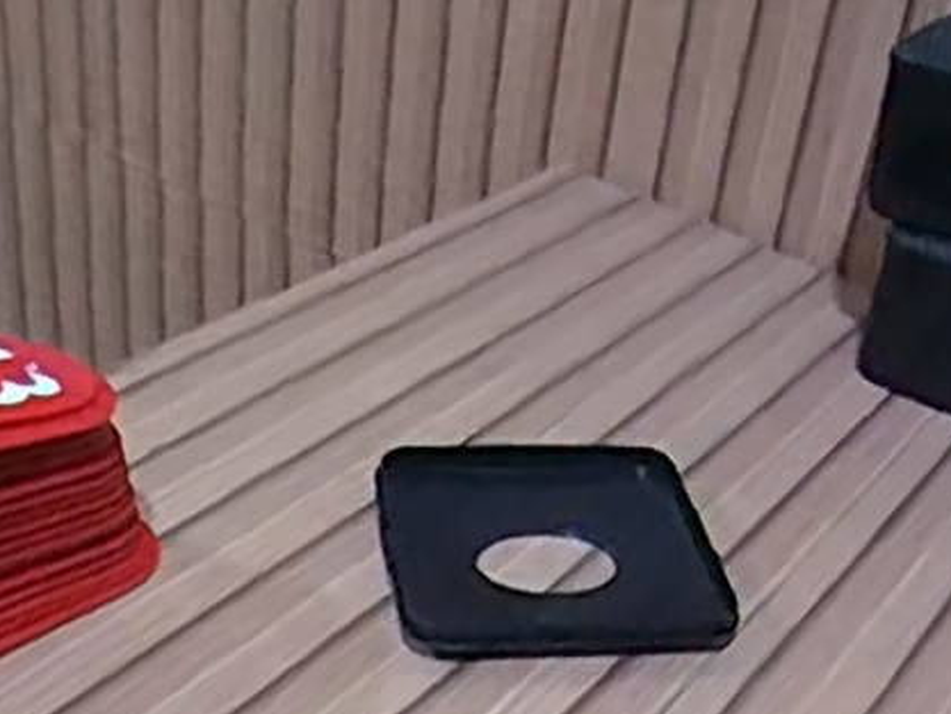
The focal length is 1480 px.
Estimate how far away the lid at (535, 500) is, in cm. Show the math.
Endpoints: (384, 567), (719, 555)
Physical span ≈ 13.0 cm
Apparent span = √((719 - 384)² + (567 - 555)²) = 335 px
Distance = focal length · physical span / apparent span = 1480 · 13.0 / 335 = 57.4 cm
